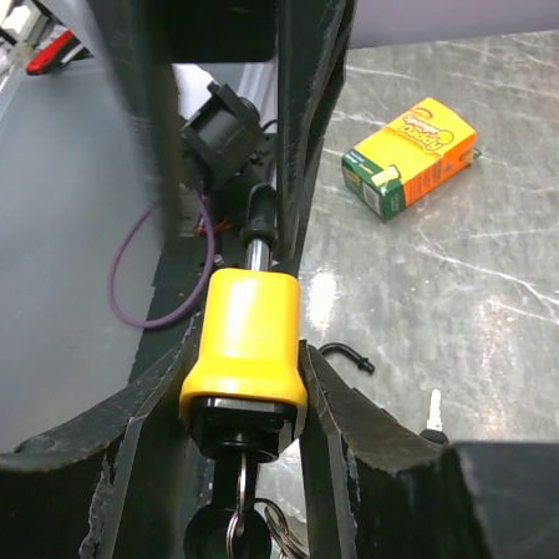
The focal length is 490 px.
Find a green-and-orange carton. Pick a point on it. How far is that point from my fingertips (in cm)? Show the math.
Where the fingertips would meet: at (245, 357), depth ≈ 14.9 cm
Green-and-orange carton: at (407, 158), depth ≈ 49.0 cm
Forward = object depth − fingertip depth = 49.0 − 14.9 = 34.1 cm
Right of the fingertips ≈ 15.1 cm
Down from the fingertips ≈ -15.6 cm
Distance = √(forward² + right² + down²) = √(34.1² + 15.1² + (-15.6)²) = 40.4 cm
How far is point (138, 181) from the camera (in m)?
0.641
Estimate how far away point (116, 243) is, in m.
0.602
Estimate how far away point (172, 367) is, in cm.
12.0
